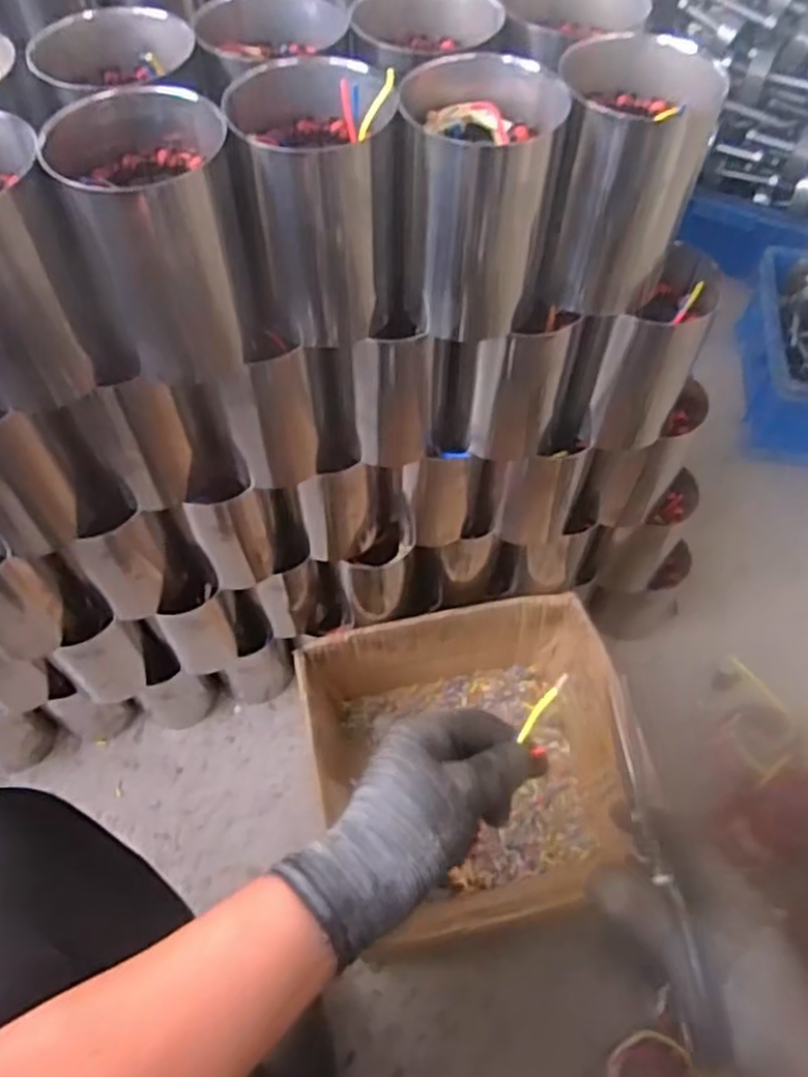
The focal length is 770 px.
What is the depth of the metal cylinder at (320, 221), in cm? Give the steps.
Endpoints: (307, 58), (307, 348)
Physical size: about 17.4 cm
Apparent size = 348 - 58 = 290 px
Depth = focal length * physical size / apparent size = 770 * 17.4 / 290 = 46.2 cm
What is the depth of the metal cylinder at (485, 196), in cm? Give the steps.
Endpoints: (485, 52), (485, 340)
Physical size: about 17.8 cm
Apparent size = 340 - 52 = 288 px
Depth = focal length * physical size / apparent size = 770 * 17.8 / 288 = 47.6 cm
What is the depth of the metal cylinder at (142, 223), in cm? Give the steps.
Endpoints: (127, 86), (169, 384)
Physical size: about 17.7 cm
Apparent size = sqrt((169 - 127)^2 + (384 - 86)^2) = 301 px
Depth = focal length * physical size / apparent size = 770 * 17.7 / 301 = 45.3 cm
